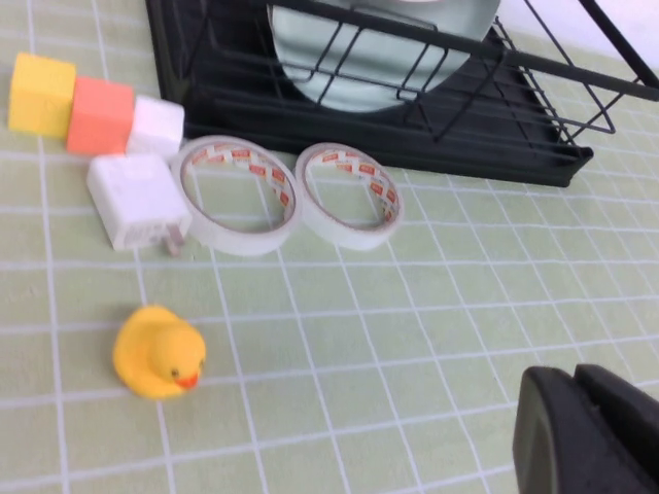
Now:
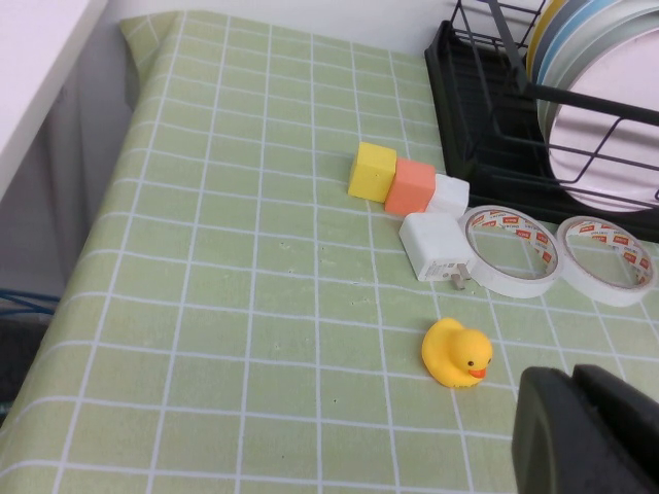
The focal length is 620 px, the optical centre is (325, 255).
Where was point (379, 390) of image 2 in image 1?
[48, 425]
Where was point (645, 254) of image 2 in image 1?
[391, 185]
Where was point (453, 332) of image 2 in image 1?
[154, 330]
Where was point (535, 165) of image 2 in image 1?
[271, 82]
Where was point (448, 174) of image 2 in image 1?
[161, 93]
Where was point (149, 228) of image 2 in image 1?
out of view
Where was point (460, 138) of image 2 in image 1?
[174, 45]
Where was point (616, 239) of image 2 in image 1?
[361, 168]
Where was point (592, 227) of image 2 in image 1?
[336, 156]
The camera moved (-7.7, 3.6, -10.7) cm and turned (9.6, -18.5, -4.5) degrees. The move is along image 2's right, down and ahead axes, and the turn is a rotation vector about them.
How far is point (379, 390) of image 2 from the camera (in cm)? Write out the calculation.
Match in image 1: (48, 425)
Lens distortion: small
With the camera's turn undone = (48, 425) rotated by (-9.6, 18.5, 4.5) degrees = (240, 508)
Shift in x = 240 - 379 = -139 px
Pixels from centre = 240 - 325 = -85 px
Depth = (focal length * move right - pixels from centre * move ahead) / shift = (620 * (-7.7) - (-85) * (-10.7)) / (-139) = (-4774 - 909.5) / (-139) = -5683.5 / (-139) = 40.9 cm
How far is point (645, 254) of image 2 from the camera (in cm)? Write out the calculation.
Match in image 1: (391, 185)
Lens distortion: small
With the camera's turn undone = (391, 185) rotated by (-9.6, 18.5, 4.5) degrees = (610, 303)
Shift in y = 303 - 254 = 49 px
Pixels from centre = 303 - 255 = 48 px
Depth = (focal length * move down - pixels from centre * move ahead) / shift = (620 * 3.6 - 48 * (-10.7)) / 49 = (2232 - (-513.6)) / 49 = 2745.6 / 49 = 56.0 cm
